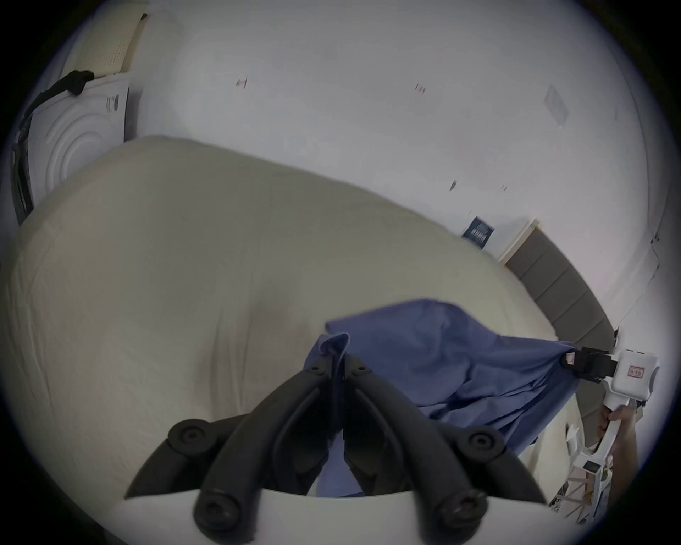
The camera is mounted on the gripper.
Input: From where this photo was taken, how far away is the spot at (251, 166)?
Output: 0.530 m
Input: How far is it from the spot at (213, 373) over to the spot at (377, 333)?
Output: 0.208 m
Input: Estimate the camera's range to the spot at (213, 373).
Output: 0.159 m
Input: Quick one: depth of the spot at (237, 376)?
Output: 0.168 m
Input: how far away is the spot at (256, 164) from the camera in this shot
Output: 0.552 m
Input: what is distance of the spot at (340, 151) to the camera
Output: 0.685 m
